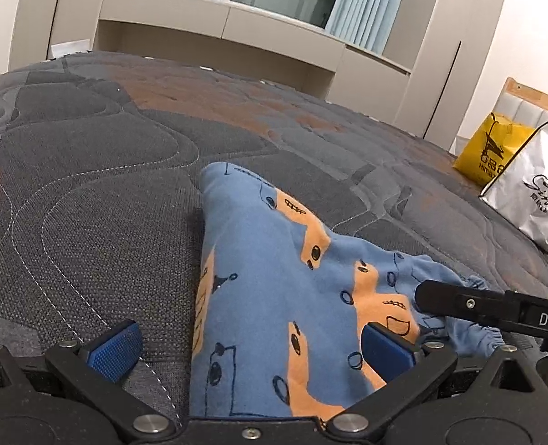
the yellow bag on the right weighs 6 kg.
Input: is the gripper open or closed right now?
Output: it's open
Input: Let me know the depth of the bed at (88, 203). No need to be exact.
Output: The camera is 23 cm from the bed at (88, 203).
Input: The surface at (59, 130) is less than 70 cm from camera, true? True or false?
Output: true
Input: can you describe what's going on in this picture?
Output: a black gripper with blue pads is right up against a piece of blue fabric with an orange and black pattern, lying on a dark grey quilted surface. a yellow bag and a white bag sit off to the right, and there are pale cabinets and a light blue curtain in the background.
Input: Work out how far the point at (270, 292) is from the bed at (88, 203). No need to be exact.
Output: Roughly 18 cm in a straight line.
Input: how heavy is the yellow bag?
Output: the yellow bag weighs 6 kg.
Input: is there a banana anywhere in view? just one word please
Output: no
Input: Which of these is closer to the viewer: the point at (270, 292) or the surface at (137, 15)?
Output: The point at (270, 292) is in front.
